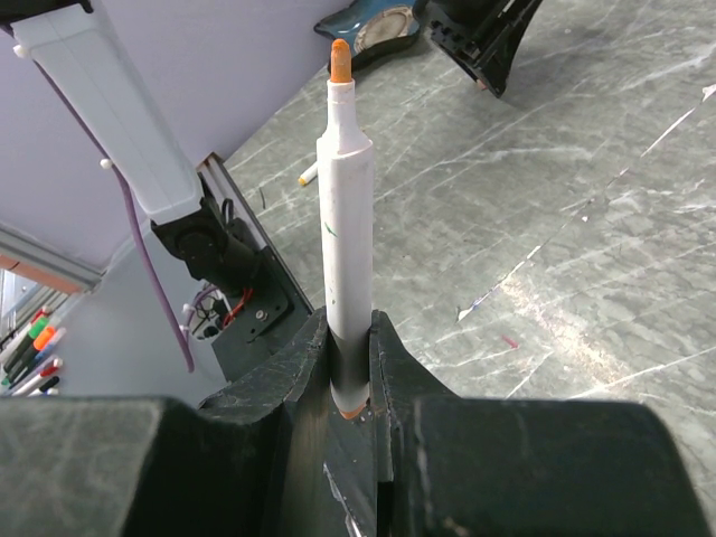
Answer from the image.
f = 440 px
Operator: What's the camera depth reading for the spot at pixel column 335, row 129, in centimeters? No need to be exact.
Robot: 9 cm.
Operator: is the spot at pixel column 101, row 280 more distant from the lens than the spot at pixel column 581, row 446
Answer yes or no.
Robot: Yes.
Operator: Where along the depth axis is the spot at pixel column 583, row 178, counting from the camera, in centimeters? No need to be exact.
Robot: 41 cm.
